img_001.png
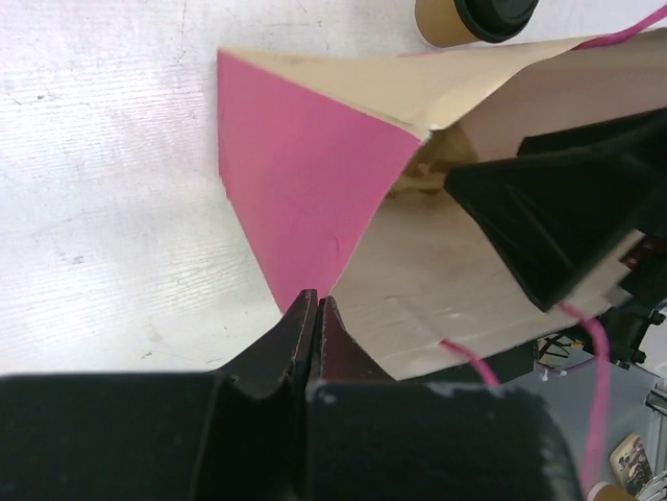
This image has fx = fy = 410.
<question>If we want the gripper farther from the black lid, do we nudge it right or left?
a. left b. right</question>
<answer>a</answer>
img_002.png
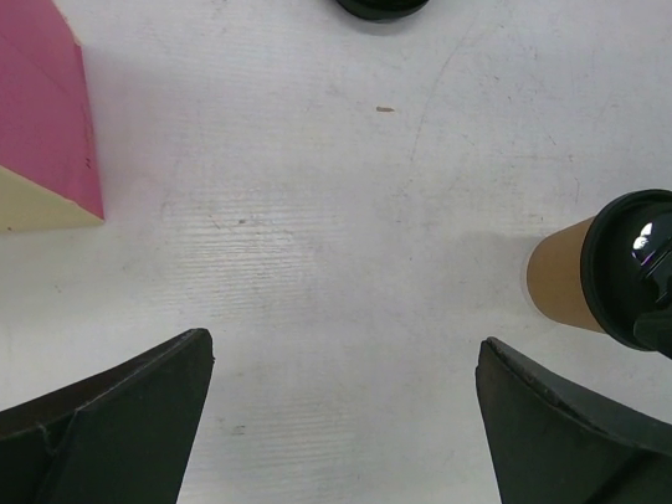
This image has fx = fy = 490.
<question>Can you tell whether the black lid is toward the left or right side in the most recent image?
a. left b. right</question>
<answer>b</answer>
